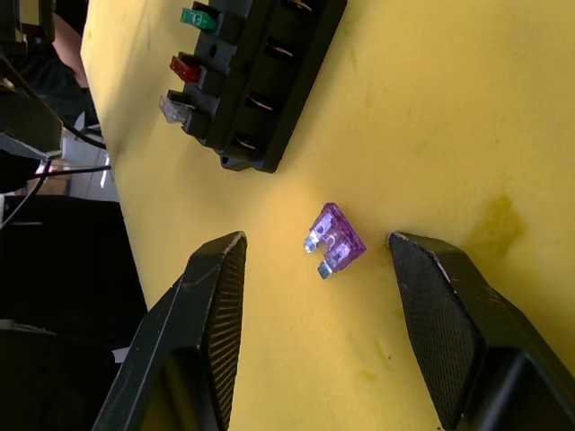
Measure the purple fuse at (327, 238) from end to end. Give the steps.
True size ≈ 1.7 cm
Edges: (315, 221), (346, 265)
Apparent size = sqrt((346 - 315)^2 + (265 - 221)^2) = 54 px
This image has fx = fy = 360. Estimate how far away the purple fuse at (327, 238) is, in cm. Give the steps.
Depth = focal length * true size / apparent size = 360 * 1.7 / 54 = 11.3 cm
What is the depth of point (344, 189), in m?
0.109
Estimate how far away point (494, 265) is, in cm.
7.5
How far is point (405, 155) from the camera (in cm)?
9.4
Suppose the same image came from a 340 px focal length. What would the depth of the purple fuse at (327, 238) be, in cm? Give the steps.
Depth = focal length * true size / apparent size = 340 * 1.7 / 54 = 10.7 cm
